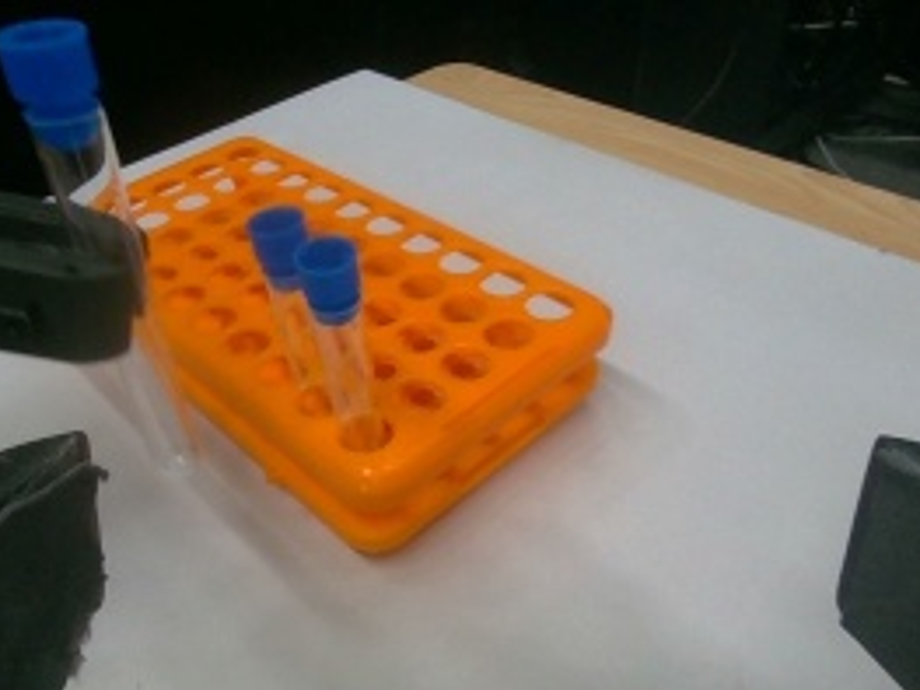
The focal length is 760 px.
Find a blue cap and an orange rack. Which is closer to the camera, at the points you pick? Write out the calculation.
Blue cap: pixel (43, 50), depth ≈ 13.2 cm
Orange rack: pixel (487, 334), depth ≈ 27.4 cm
Depths: 13.2 < 27.4
Closer to the camera: blue cap
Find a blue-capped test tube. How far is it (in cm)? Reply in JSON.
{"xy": [327, 264], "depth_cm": 19.3}
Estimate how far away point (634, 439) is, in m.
0.293
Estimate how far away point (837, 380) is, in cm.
30.5
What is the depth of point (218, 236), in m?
0.336
